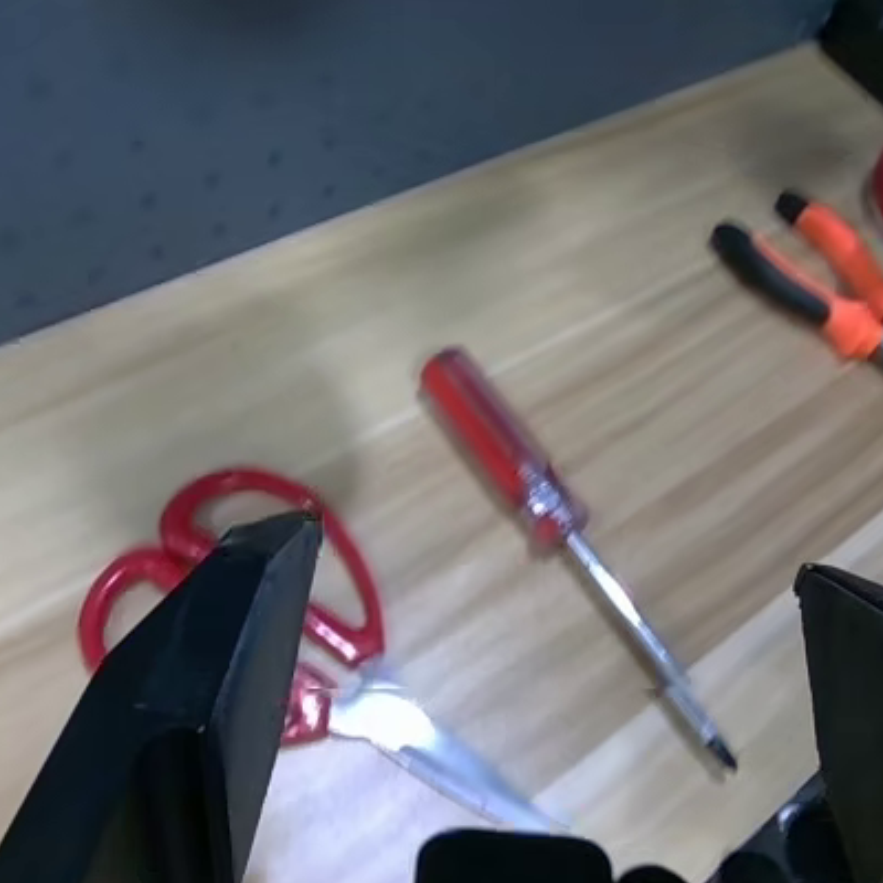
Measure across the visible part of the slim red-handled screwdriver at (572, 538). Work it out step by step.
True span: about 15.5 cm
Opposite edges: (431, 358), (695, 695)
Apparent span = sqrt((695 - 431)^2 + (695 - 358)^2) = 428 px
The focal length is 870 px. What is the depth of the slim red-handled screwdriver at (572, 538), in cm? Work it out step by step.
Depth = focal length * true span / apparent span = 870 * 15.5 / 428 = 31.5 cm
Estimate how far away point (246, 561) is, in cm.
10.4
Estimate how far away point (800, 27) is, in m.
0.48
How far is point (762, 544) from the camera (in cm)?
32.7
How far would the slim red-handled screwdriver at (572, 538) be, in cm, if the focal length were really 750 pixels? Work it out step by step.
Depth = focal length * true span / apparent span = 750 * 15.5 / 428 = 27.2 cm
